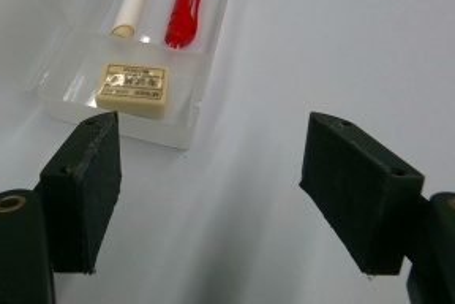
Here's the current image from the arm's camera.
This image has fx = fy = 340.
Q: I'm trying to figure out if the red pen at column 182, row 29 or the small cream eraser at column 133, row 84 is closer to the camera. Which? Answer in a sentence.
A: The small cream eraser is the nearer one.
Q: What would you say the width of the small cream eraser at column 133, row 84 is in centimeters? Tell me briefly.
A: Something like 3.2 centimetres.
Q: What's the camera depth reading for the white pen at column 130, row 10 in centimeters? Tell me briefly.
A: 19.1 centimetres or so.
